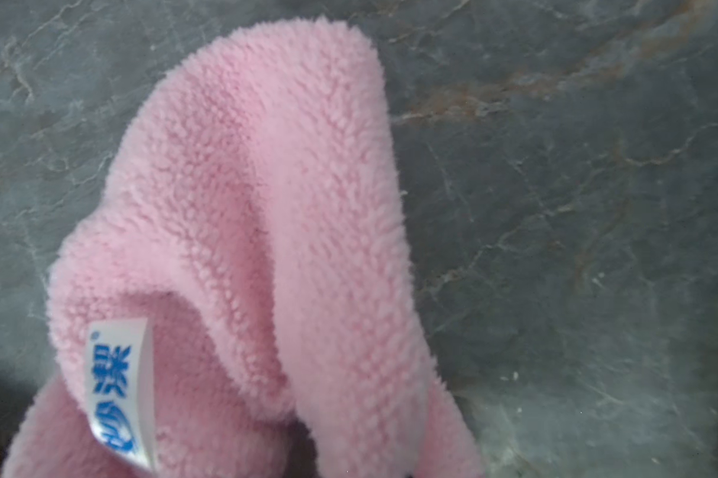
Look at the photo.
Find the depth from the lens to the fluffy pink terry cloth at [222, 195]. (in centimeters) About 8.9 centimeters.
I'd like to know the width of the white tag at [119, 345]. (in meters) About 0.014 meters.
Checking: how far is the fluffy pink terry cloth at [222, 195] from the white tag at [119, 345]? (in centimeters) About 3.7 centimeters.
